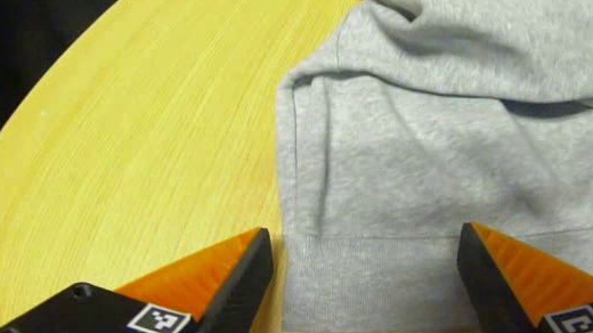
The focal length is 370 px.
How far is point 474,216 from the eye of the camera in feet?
0.506

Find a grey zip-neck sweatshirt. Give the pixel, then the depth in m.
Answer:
(505, 122), 0.172 m

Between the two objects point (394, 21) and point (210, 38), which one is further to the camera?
point (210, 38)

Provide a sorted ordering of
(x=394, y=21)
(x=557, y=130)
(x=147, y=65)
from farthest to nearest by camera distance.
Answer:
(x=147, y=65) > (x=394, y=21) > (x=557, y=130)

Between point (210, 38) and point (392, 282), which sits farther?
point (210, 38)

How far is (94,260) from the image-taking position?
0.563 ft

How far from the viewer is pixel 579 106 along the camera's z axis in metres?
0.174

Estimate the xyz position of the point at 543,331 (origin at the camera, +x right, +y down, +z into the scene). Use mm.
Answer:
(56, 52, 68)

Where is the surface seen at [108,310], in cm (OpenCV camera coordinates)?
(-5.3, 4.8, 8.5)

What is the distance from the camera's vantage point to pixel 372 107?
7.58 inches

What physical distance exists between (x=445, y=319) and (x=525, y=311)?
5.9 cm

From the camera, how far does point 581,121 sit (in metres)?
0.170

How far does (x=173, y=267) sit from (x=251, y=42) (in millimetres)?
187

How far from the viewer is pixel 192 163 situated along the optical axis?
0.198 m

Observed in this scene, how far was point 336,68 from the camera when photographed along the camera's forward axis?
0.207 m

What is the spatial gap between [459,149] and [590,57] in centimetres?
10.6

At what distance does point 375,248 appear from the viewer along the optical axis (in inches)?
6.13

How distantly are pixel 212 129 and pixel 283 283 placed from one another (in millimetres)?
106

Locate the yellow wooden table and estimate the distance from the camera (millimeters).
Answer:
[140, 98], 228 millimeters
